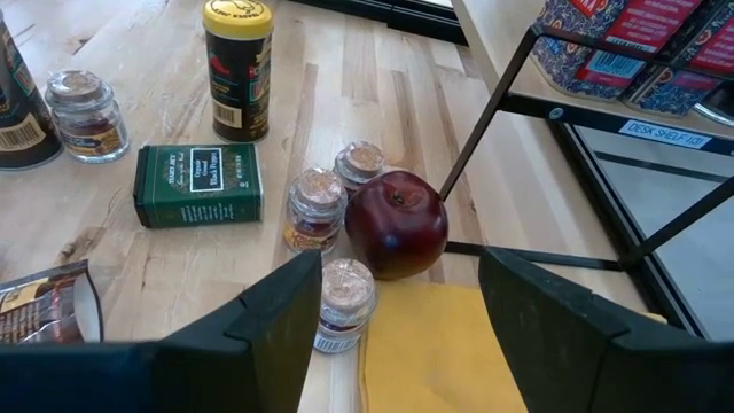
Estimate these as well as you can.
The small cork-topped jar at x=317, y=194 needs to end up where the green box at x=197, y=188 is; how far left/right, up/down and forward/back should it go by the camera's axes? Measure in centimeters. 8.3 cm to the left, 0.4 cm up, 1.3 cm forward
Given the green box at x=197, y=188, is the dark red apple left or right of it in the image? right
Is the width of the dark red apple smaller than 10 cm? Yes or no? yes
